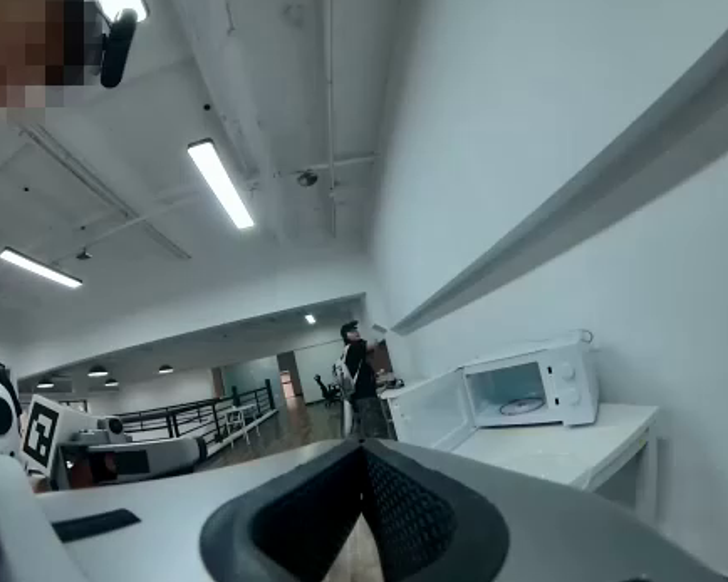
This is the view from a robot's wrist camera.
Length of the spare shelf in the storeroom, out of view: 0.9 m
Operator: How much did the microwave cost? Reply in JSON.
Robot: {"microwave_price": "can't tell from the photo"}
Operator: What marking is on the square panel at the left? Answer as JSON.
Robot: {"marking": "black and white square marker pattern"}
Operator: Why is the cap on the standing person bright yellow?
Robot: The standing person's cap isn't bright yellow; it's dark.
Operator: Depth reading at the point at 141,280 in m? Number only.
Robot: 3.65
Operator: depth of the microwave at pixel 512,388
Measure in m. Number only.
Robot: 0.96
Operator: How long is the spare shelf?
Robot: The spare shelf is 0.9 m long.
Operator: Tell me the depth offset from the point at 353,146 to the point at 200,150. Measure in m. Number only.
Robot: -0.81
